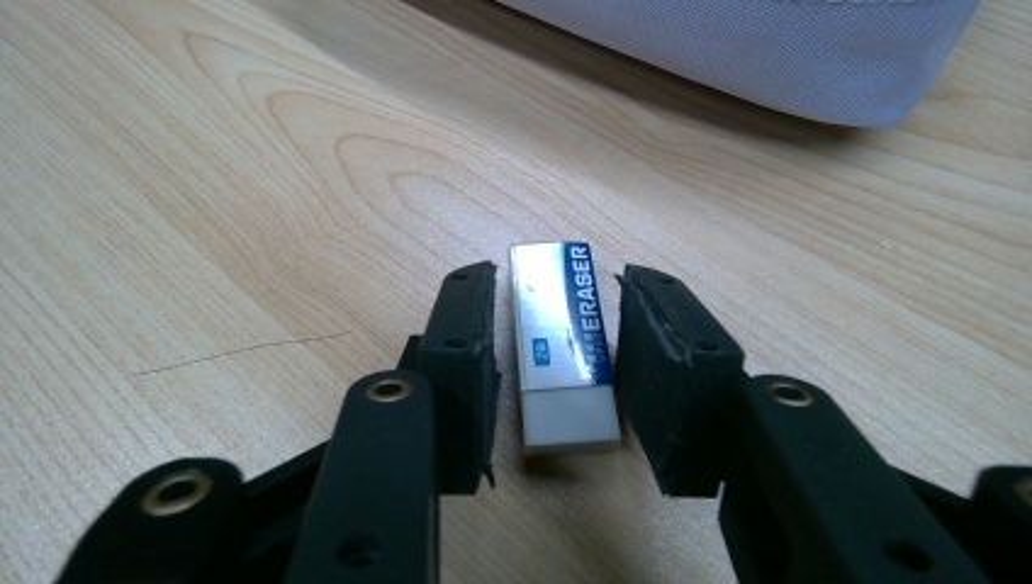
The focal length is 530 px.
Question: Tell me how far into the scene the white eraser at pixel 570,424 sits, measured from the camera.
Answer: The depth is 8.2 cm.

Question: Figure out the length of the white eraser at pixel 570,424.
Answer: It's 3.8 cm long.

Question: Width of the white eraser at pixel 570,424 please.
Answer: My estimate is 1.5 cm.

